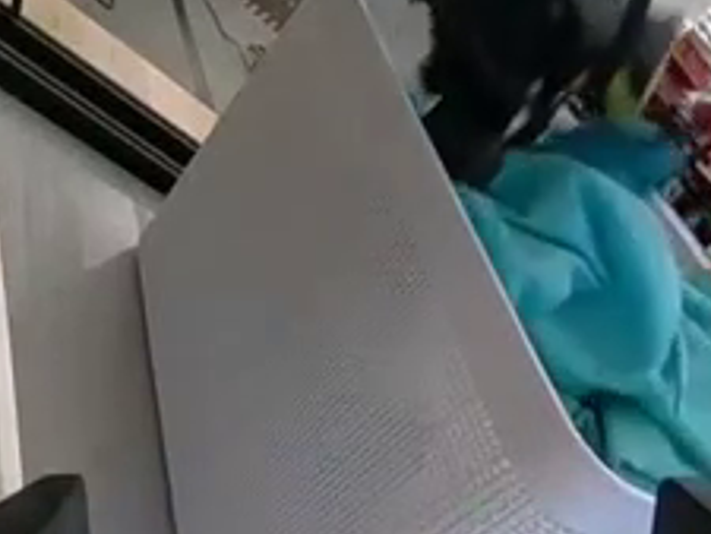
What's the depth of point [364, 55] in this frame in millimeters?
Approx. 498 millimetres
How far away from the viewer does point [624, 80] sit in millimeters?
Approx. 476 millimetres
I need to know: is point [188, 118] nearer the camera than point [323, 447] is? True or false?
False
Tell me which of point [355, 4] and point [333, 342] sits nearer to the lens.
Point [333, 342]
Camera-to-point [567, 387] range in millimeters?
Approx. 460 millimetres
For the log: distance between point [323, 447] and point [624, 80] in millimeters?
Approx. 214 millimetres
